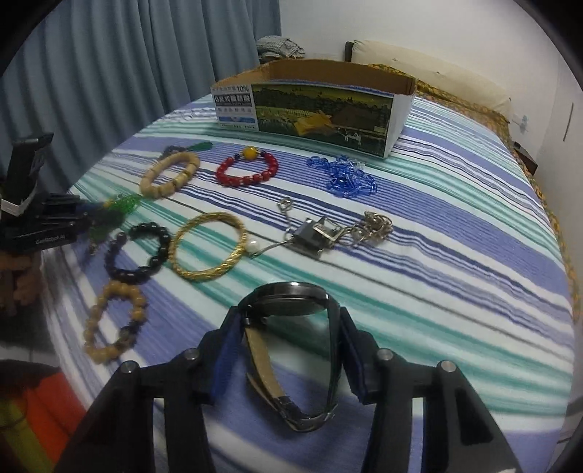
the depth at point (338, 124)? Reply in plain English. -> The distance from the camera to point (338, 124) is 23.4 cm.
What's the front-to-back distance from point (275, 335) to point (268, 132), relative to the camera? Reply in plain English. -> The distance from the camera to point (268, 132) exceeds that to point (275, 335) by 16.5 cm.
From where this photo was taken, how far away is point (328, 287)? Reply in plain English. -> The z-distance from the camera to point (328, 287) is 14.4 cm.
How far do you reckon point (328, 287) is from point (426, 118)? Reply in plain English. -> The vector from point (328, 287) to point (426, 118) has a length of 45.9 cm.
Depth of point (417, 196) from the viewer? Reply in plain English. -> The camera's distance to point (417, 196) comes out to 19.4 cm.
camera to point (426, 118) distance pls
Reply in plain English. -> The camera is separated from point (426, 118) by 34.6 cm.
